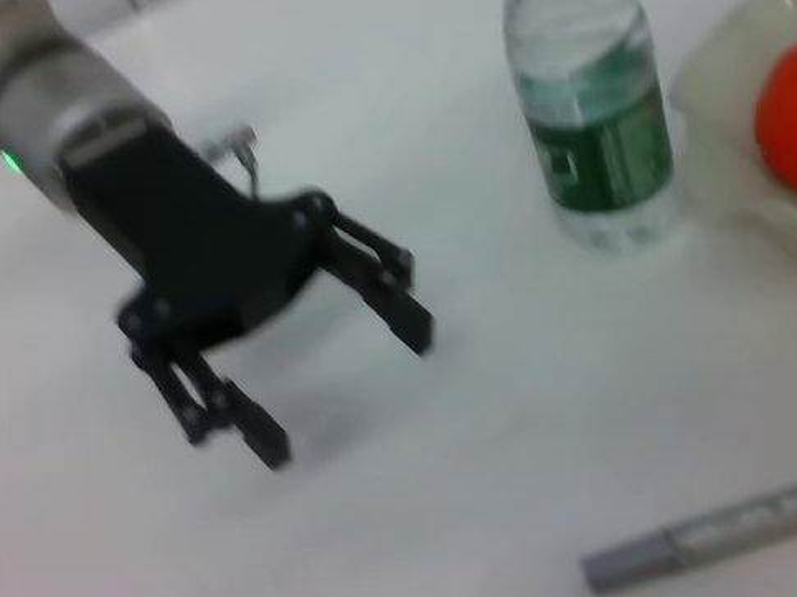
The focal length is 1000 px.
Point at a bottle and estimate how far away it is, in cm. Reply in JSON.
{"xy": [588, 86], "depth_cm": 39.8}
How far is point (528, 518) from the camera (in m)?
0.38
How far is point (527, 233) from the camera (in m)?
0.49
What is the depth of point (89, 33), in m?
0.82
